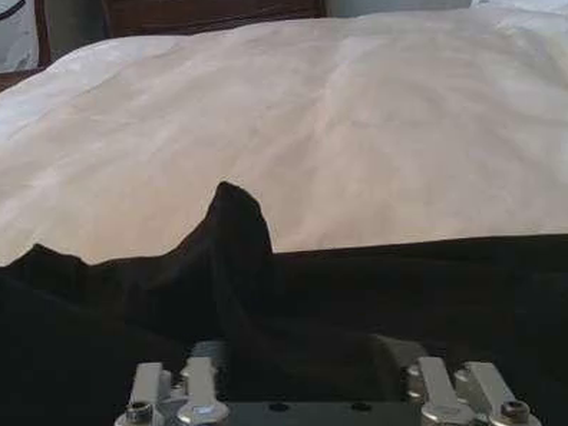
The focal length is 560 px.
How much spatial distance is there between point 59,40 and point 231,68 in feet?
7.44

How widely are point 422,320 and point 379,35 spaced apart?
0.83 metres

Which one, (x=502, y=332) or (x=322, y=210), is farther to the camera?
(x=322, y=210)

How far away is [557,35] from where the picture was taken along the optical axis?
0.79 meters

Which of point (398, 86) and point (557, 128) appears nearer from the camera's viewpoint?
point (557, 128)

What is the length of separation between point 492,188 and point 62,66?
1.06 meters

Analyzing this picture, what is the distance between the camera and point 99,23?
3.17m

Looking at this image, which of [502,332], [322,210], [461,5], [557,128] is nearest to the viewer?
[502,332]

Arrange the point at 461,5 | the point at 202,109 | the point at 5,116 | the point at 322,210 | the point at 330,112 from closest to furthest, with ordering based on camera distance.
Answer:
1. the point at 322,210
2. the point at 330,112
3. the point at 202,109
4. the point at 5,116
5. the point at 461,5

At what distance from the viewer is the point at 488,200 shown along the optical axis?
402mm

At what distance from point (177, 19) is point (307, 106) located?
96.22 inches

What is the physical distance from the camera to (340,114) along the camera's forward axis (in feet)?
1.95

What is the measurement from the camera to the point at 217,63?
93.6cm

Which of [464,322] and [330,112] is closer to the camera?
[464,322]

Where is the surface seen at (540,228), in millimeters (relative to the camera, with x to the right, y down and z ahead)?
(166, 10, 364)

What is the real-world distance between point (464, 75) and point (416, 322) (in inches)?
17.67

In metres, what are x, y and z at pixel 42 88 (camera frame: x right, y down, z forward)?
(-0.429, -0.222, 0.996)

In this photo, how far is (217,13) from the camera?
2826mm

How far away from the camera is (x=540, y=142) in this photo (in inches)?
18.58

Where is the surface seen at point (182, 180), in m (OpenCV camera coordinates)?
(-0.090, -0.029, 0.498)

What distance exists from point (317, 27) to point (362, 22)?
10.7 cm

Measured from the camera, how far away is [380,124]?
554 millimetres

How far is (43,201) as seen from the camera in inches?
19.51
